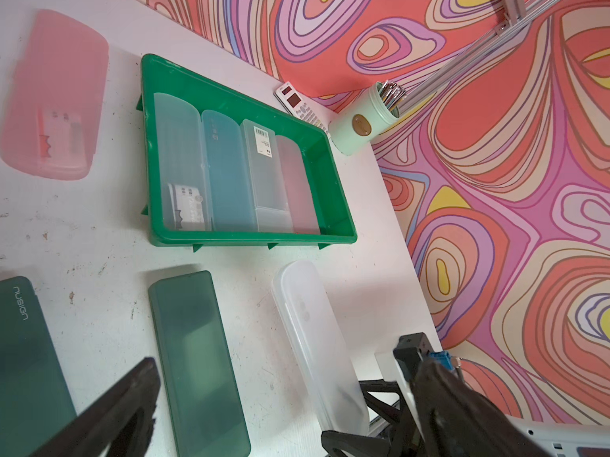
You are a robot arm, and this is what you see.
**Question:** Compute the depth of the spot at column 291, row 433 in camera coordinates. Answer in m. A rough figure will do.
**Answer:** 0.35 m

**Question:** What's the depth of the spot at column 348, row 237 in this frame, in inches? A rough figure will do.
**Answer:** 20 in

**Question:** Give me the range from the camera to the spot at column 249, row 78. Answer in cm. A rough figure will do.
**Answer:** 57 cm

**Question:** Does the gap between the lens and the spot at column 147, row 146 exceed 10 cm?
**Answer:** yes

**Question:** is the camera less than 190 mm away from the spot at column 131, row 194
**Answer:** no

